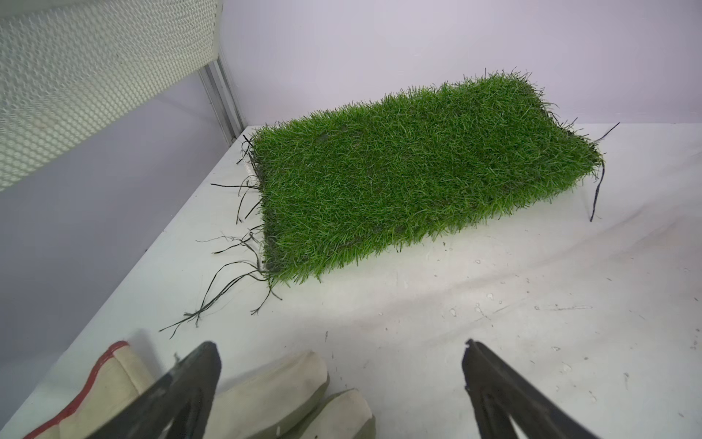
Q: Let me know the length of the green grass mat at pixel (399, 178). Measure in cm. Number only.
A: 33.4
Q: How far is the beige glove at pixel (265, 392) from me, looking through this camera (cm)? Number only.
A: 13.9
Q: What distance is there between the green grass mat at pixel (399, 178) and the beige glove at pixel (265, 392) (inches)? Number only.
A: 7.7
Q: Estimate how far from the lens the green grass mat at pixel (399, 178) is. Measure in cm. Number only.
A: 24.8
